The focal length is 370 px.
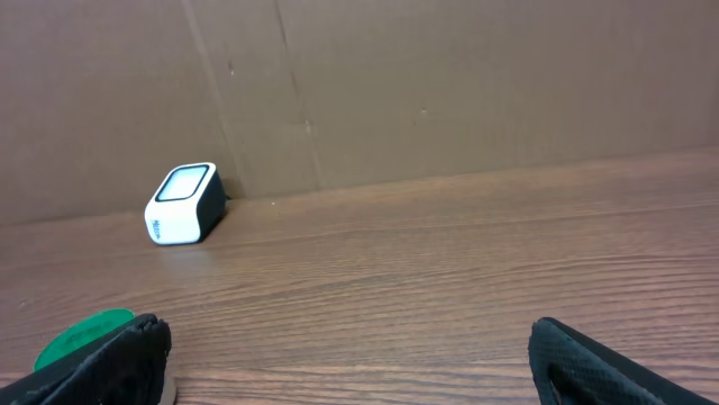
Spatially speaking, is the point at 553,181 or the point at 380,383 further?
the point at 553,181

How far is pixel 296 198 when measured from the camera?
64.2 centimetres

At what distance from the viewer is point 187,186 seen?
0.573 m

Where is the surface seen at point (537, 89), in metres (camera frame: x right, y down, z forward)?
(0.271, -0.167, 0.542)

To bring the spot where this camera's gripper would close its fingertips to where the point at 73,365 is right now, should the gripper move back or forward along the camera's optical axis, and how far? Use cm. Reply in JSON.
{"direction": "back", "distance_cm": 3.0}

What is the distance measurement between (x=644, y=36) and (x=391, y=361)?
0.547 meters

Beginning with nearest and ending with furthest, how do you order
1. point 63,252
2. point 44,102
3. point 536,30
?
point 536,30
point 63,252
point 44,102

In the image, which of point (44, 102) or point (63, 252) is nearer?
point (63, 252)

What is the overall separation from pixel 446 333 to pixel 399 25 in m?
0.426

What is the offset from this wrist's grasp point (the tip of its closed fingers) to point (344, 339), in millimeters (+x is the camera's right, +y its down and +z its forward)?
(-11, 92, 241)

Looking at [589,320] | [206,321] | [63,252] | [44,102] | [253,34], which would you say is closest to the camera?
[589,320]

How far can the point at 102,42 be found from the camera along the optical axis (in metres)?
0.596

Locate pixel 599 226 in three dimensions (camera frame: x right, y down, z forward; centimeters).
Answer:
(28.2, 3.0, 41.9)

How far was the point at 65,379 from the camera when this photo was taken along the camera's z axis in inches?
2.39

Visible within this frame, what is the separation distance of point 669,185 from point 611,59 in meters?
0.191

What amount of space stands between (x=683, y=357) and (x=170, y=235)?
598 millimetres

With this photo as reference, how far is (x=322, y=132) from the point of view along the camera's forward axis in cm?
61.5

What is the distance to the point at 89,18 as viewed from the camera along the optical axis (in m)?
0.582

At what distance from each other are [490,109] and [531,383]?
413mm

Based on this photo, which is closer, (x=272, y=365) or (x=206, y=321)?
(x=272, y=365)

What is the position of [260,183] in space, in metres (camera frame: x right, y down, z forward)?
(-0.178, -0.032, 0.674)

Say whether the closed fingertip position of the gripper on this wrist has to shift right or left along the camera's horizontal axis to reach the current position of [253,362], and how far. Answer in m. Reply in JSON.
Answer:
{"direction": "left", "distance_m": 0.093}

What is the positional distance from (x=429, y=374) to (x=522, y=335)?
87 mm

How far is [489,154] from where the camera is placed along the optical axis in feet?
1.952

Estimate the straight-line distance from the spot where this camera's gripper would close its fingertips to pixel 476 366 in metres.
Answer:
0.233

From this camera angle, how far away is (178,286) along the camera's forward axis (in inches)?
18.11

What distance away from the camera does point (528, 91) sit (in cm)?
54.5
